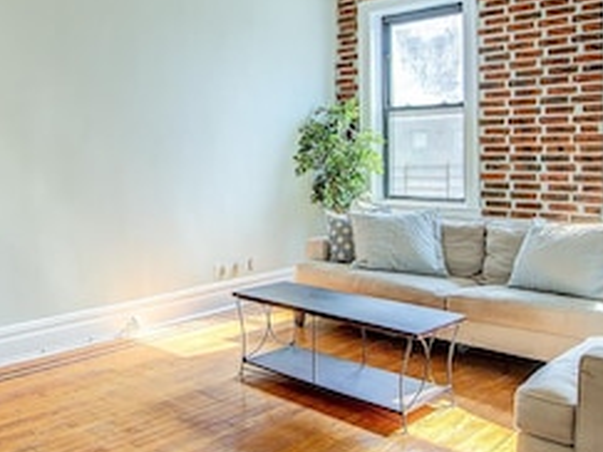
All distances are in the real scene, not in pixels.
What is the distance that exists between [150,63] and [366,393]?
7.88 feet

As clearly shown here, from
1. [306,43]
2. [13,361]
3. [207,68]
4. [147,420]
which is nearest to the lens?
[147,420]

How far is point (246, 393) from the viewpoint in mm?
3410

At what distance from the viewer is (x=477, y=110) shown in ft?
17.0

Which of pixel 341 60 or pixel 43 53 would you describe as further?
pixel 341 60

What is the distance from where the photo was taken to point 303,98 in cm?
551

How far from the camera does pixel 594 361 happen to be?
2313 millimetres

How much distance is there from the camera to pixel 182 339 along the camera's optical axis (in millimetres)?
4234

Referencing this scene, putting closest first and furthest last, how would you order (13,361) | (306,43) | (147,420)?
(147,420), (13,361), (306,43)

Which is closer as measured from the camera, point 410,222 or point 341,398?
point 341,398

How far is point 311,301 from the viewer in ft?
11.6

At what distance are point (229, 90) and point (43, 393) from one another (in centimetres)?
258

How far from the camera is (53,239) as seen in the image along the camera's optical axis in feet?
12.1

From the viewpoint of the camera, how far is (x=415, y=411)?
132 inches

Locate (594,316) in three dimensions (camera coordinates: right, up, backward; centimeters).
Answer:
(139, -42, -379)

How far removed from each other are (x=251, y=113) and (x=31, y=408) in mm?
2816

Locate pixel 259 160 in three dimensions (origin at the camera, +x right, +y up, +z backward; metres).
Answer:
(-0.36, 0.52, -5.15)

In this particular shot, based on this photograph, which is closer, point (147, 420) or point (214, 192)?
point (147, 420)

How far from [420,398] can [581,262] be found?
137 cm

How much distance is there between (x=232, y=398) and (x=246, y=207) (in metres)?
2.01

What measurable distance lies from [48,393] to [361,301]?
166 centimetres

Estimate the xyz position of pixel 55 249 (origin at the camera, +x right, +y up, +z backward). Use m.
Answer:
(-1.46, -0.14, -3.71)

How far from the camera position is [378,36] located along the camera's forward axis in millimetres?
5627
